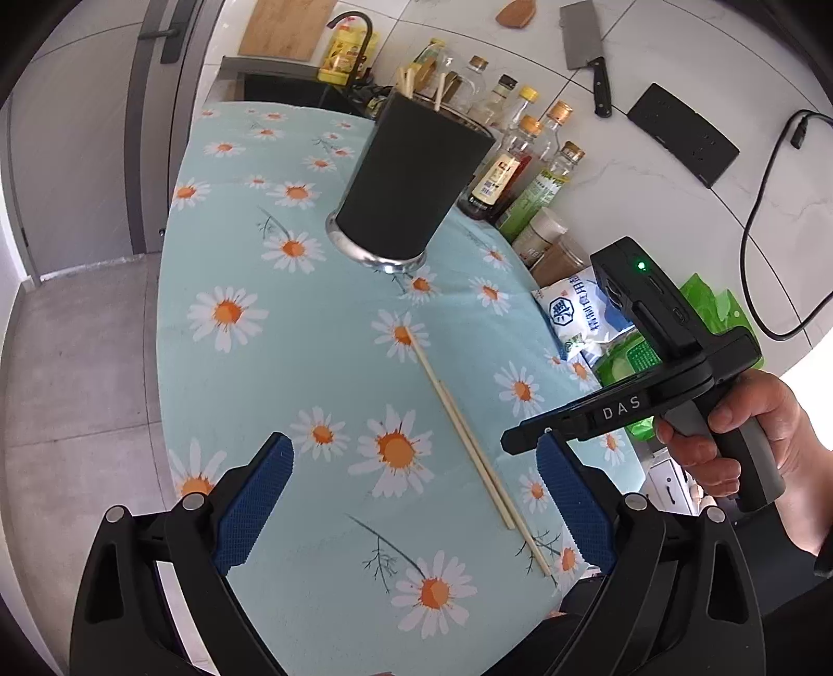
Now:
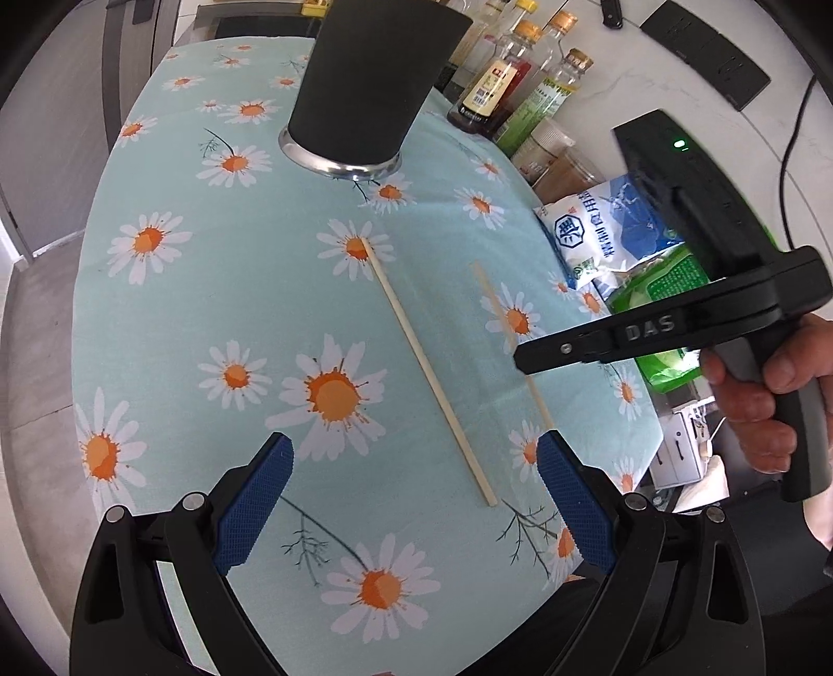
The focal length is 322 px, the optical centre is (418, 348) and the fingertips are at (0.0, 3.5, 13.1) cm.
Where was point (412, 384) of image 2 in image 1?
[451, 441]
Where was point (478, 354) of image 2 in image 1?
[495, 419]
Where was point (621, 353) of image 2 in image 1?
[598, 431]
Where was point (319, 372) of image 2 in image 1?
[385, 432]
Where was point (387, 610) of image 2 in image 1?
[439, 610]
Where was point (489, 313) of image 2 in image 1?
[500, 386]
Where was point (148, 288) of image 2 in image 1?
[235, 356]
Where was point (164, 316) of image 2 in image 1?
[254, 383]
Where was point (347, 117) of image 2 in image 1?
[391, 222]
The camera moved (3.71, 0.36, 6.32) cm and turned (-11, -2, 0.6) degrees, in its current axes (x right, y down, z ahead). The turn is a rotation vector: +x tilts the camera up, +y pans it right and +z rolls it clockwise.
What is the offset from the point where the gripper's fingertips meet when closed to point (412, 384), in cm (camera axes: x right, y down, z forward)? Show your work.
Match in image 1: (451, 441)
Lens distortion: small
With the camera's turn undone = (451, 441) rotated by (11, 2, -0.6) degrees = (462, 377)
Parallax in x = 462 - 412 = 50 px
Pixels from centre = 462 - 418 = 44 px
Depth = (focal length × move right - pixels from centre × move ahead) / parallax = (322 × 3.71 - 44 × 6.32) / 50 = (1194.62 - 278.08) / 50 = 916.54 / 50 = 18.3 cm
Right of the camera = (x - centre x) × depth / focal length = (412 - 418) × 18.3 / 322 = -0.3 cm
Down from the camera = (y - centre y) × depth / focal length = (384 - 348) × 18.3 / 322 = 2.0 cm
Offset = (right, down, depth) - fingertips = (-0.3, 2.0, 18.3) - (0.0, 3.5, 13.1) = (-0.3, -1.5, 5.2) cm
Between the fingers? no
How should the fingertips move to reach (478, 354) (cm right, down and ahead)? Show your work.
Match in image 1: (495, 419)
Lens distortion: too large to triangulate
Depth by eye ≈ 21.4 cm
Right of the camera = (x - centre x) × depth / focal length = (478 - 418) × 21.4 / 322 = 4.0 cm
Down from the camera = (y - centre y) × depth / focal length = (354 - 348) × 21.4 / 322 = 0.4 cm
Offset = (right, down, depth) - fingertips = (4.0, 0.4, 21.4) - (0.0, 3.5, 13.1) = (4.0, -3.1, 8.3) cm
Between the fingers? no
